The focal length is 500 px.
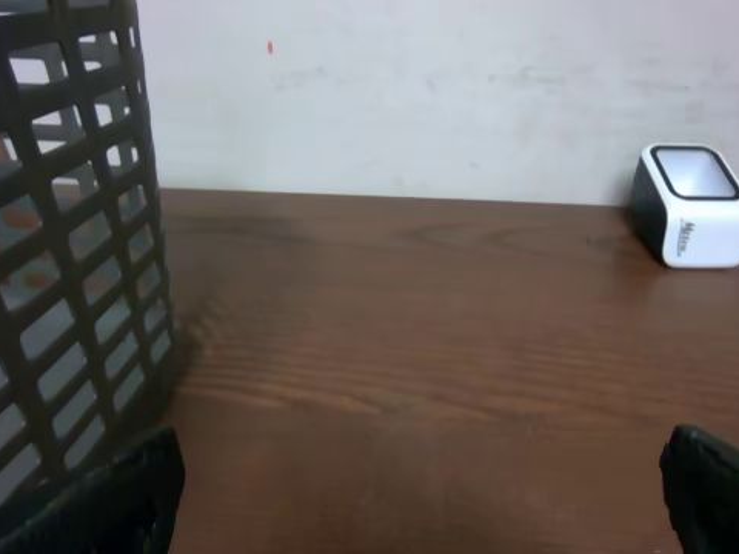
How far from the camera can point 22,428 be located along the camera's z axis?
0.21m

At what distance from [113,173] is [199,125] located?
0.39 meters

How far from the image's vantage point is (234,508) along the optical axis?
26.8 cm

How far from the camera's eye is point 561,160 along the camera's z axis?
1.868 ft

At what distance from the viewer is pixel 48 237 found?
20.7 cm

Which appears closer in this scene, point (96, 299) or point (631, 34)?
point (96, 299)

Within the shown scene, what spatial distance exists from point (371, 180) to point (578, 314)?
1.028 ft

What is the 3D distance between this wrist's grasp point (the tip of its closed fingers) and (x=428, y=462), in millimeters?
206

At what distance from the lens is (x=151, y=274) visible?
29.8cm

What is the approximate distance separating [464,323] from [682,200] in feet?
0.79

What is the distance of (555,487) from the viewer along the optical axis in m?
0.27

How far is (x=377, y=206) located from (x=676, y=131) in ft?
1.15

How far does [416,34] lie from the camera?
524mm

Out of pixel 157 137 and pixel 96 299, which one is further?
pixel 157 137

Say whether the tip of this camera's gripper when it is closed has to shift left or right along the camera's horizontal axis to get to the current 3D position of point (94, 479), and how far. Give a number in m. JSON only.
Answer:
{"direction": "left", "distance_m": 0.049}

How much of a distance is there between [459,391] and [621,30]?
41.8cm

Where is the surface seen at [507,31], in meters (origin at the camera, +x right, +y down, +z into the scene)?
(0.144, -0.256, 0.508)

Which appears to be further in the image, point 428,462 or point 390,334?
point 390,334

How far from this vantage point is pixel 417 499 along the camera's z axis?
26.6cm

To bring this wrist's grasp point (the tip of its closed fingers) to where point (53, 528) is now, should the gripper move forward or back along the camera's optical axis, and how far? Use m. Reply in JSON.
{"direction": "back", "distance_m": 0.024}

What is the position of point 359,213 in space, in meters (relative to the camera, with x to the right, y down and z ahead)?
(-0.010, -0.074, 0.583)

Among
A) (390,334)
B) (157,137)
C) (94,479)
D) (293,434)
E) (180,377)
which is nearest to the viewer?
(94,479)

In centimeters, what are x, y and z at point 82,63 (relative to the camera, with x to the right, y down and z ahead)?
(-11.7, -8.8, 21.7)

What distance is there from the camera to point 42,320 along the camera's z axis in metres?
0.23

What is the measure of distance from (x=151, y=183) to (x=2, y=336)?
0.373 feet

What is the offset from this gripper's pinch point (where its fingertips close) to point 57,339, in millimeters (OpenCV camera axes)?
(-136, -8, 123)

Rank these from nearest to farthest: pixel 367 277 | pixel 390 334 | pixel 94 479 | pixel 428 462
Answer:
pixel 94 479 < pixel 428 462 < pixel 390 334 < pixel 367 277
